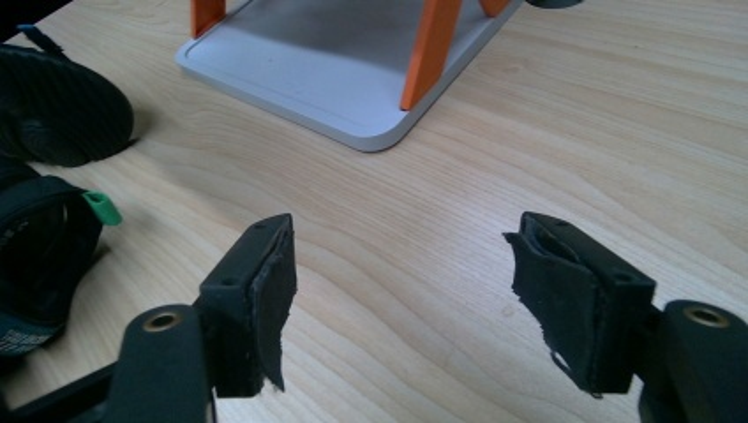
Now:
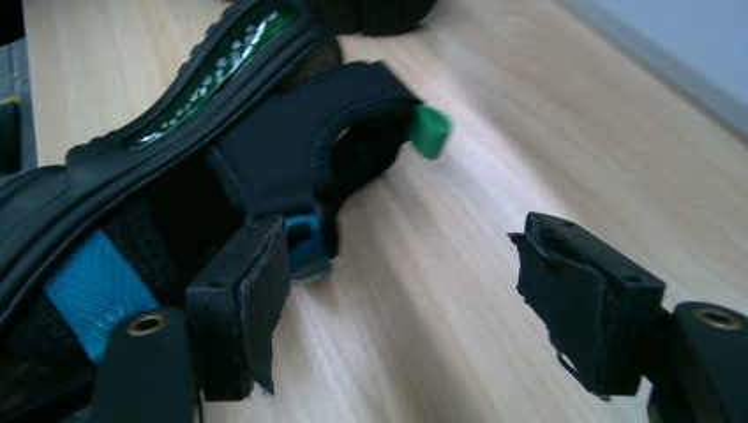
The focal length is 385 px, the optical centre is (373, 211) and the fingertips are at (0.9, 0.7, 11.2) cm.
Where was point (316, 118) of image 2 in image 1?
out of view
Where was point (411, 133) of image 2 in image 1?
[94, 212]
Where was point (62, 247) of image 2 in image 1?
out of view
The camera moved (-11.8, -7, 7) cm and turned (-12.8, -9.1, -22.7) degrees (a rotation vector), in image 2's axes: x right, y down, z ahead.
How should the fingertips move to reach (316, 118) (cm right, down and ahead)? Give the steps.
Match in image 1: out of view, so can't triangulate
Depth by eye ≈ 13.3 cm
Right of the camera = (x − centre x) × depth / focal length = (316 − 373) × 13.3 / 385 = -2.0 cm
Down from the camera = (y − centre y) × depth / focal length = (118 − 211) × 13.3 / 385 = -3.2 cm
Offset = (right, down, depth) − fingertips = (-2.0, -3.2, 13.3) − (0.9, 0.7, 11.2) = (-2.9, -3.9, 2.1) cm
Would closing now pinch that exact spot? no
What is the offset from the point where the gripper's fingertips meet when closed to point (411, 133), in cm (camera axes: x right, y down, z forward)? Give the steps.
Match in image 1: (94, 212)
Lens distortion: small
With the camera's turn undone = (94, 212) rotated by (12.8, 9.1, 22.7) degrees = (201, 37)
Disparity in x = 201 − 411 = -210 px
Pixels from centre = 201 − 373 = -172 px
Depth = (focal length × move right − pixels from centre × move ahead) / disparity = (385 × (-11.8) − (-172) × 7) / (-210) = (-4543 − (-1204)) / (-210) = -3339 / (-210) = 15.9 cm
Right of the camera = (x − centre x) × depth / focal length = (411 − 373) × 15.9 / 385 = 1.6 cm
Down from the camera = (y − centre y) × depth / focal length = (133 − 211) × 15.9 / 385 = -3.2 cm
Offset = (right, down, depth) − fingertips = (1.6, -3.2, 15.9) − (0.9, 0.7, 11.2) = (0.7, -3.9, 4.7) cm
Would closing now pinch that exact spot? no
